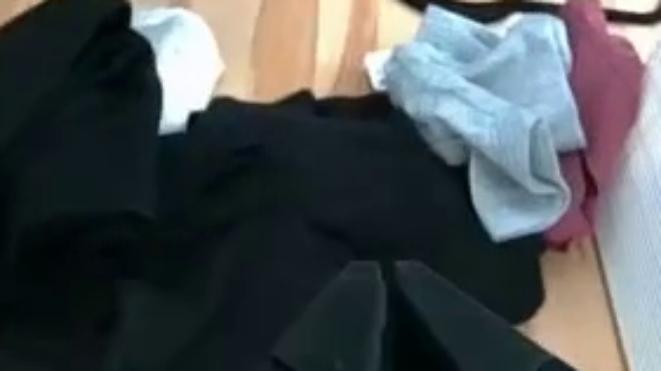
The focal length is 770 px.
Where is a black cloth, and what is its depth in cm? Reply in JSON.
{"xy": [116, 250], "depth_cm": 31.0}
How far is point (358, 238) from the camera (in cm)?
36.6
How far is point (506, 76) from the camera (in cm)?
44.1
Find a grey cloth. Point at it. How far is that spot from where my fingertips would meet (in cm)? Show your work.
Where the fingertips would meet: at (405, 307), depth ≈ 10.9 cm
Grey cloth: at (441, 85), depth ≈ 41.7 cm
Forward = object depth − fingertip depth = 41.7 − 10.9 = 30.8 cm
Right of the fingertips ≈ 4.9 cm
Down from the fingertips ≈ -6.8 cm
Total distance = √(forward² + right² + down²) = √(30.8² + 4.9² + (-6.8)²) = 31.9 cm
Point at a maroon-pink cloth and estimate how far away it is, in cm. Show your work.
Pixel: (608, 71)
Edge pixels: (587, 234), (605, 16)
Span in pixels = √((605 − 587)² + (234 − 16)²) = 219 px
Real span ≈ 12.9 cm
Distance from the camera = focal length × real span / span in pixels = 770 × 12.9 / 219 = 45.4 cm
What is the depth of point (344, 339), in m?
0.08
